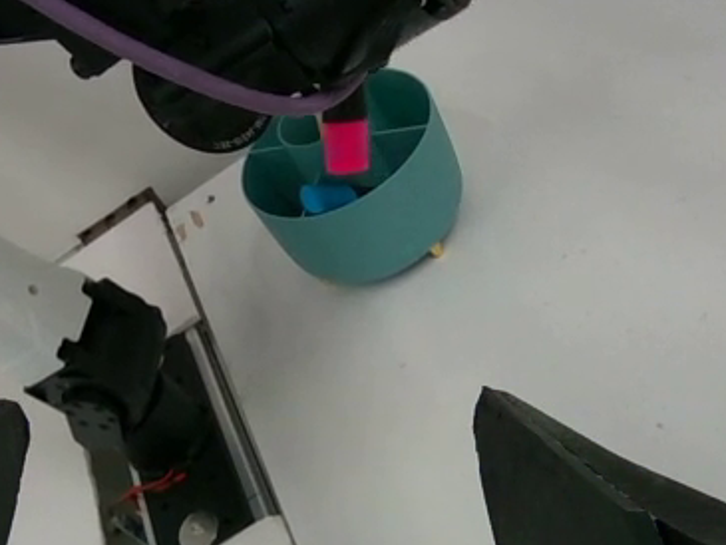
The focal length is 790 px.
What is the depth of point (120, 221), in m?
0.803
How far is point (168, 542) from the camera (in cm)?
53.7
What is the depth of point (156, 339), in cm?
51.3
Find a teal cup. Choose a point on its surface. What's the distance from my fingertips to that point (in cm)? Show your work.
Where the fingertips would meet: at (248, 413), depth ≈ 14.9 cm
Teal cup: at (402, 211), depth ≈ 52.1 cm
Forward = object depth - fingertip depth = 52.1 - 14.9 = 37.2 cm
Right of the fingertips ≈ 8.9 cm
Down from the fingertips ≈ -8.5 cm
Straight-line distance = √(forward² + right² + down²) = √(37.2² + 8.9² + (-8.5)²) = 39.2 cm
